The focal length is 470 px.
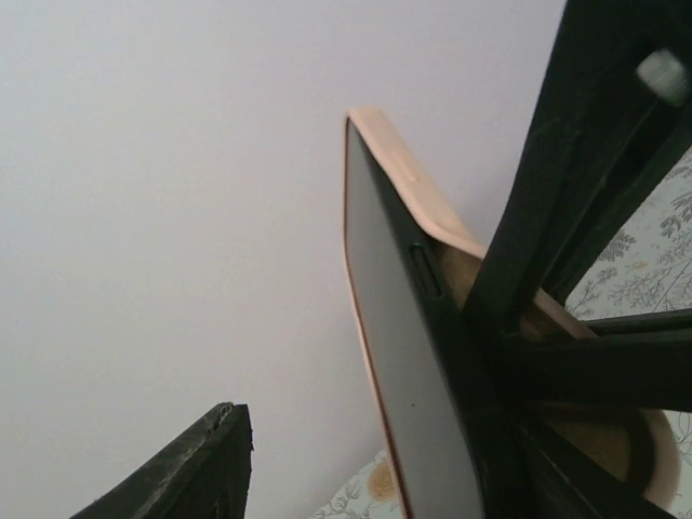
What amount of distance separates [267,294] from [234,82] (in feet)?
0.527

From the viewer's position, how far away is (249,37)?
0.335 m

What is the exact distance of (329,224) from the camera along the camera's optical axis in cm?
38.1

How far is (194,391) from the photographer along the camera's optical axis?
0.370 metres

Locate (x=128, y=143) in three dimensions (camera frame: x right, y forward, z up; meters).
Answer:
(-0.149, 0.322, 0.080)

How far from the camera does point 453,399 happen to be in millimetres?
80

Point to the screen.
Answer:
(398, 356)

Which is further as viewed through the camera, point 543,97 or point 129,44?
point 129,44

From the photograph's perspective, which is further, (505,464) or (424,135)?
(424,135)

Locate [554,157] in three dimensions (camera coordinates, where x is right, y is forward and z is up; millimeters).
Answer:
(30, 67, 15)

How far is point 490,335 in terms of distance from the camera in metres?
0.090

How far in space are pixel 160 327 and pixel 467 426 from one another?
319 mm

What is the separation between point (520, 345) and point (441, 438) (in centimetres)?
2.4

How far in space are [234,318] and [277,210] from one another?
91 mm

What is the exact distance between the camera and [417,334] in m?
0.097

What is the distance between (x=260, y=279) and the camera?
37.1 cm

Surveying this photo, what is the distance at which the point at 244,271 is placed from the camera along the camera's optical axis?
0.366 metres

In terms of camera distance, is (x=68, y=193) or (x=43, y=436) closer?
(x=68, y=193)
